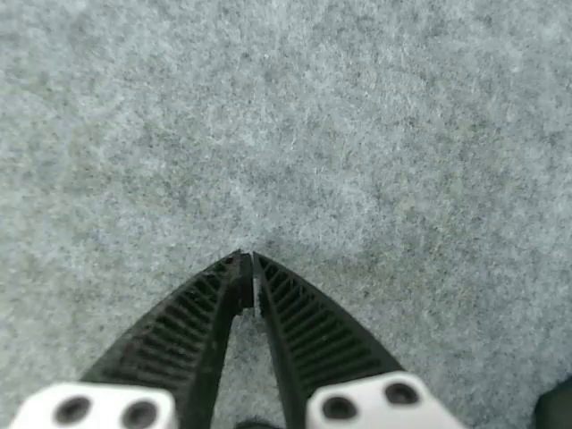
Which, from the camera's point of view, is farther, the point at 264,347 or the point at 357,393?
the point at 264,347

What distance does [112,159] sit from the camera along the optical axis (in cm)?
13.1

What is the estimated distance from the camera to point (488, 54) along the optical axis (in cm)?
14.7

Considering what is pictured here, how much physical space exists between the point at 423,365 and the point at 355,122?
8.8 cm

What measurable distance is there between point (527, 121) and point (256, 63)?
10.0cm

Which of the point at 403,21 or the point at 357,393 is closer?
the point at 357,393

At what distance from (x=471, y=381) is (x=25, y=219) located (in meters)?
0.16

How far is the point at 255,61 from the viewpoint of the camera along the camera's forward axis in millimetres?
137

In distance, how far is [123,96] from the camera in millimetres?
132

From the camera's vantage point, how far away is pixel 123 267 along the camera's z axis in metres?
0.13

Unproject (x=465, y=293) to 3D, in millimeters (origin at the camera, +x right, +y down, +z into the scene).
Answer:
(65, 30, 144)

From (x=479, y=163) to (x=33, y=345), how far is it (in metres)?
0.16

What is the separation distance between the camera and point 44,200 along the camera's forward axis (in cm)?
12.7

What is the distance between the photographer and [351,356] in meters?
0.09

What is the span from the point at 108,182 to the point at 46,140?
0.074 ft

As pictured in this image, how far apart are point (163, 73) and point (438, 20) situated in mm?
98

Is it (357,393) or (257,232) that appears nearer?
(357,393)

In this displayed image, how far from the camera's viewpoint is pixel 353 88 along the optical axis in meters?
0.14

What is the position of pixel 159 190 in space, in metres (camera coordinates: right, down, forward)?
(-0.040, -0.006, 0.132)

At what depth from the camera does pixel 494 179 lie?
5.76 inches

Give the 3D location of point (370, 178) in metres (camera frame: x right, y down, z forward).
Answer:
(0.031, -0.011, 0.141)
